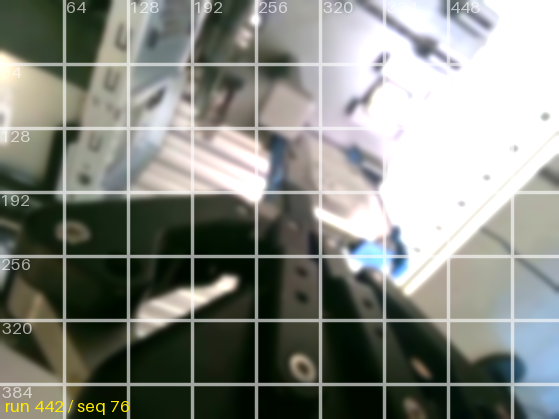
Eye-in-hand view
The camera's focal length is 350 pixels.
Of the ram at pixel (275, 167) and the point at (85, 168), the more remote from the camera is the ram at pixel (275, 167).
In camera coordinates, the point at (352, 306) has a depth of 8.7cm.
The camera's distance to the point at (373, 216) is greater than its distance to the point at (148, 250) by 19.7cm.
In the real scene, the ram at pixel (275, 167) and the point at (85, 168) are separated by 12.8cm, point to point.
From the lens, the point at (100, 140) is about 19.1cm away.
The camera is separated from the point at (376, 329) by 8.3cm.
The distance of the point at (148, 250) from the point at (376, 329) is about 5.6cm.
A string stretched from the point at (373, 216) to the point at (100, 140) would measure 19.8cm.
